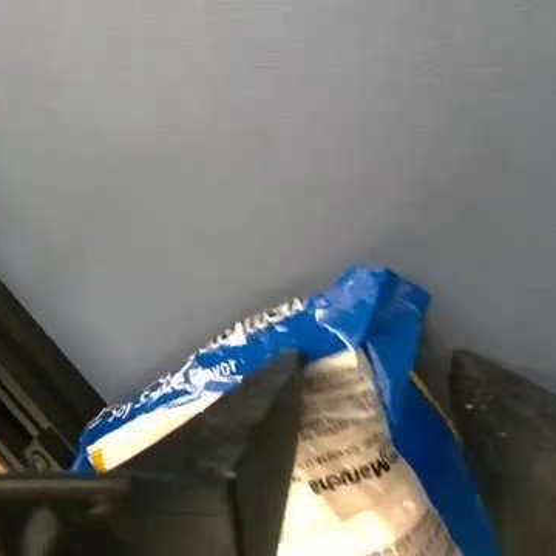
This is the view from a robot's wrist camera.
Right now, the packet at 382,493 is 26 millimeters from the gripper tips.
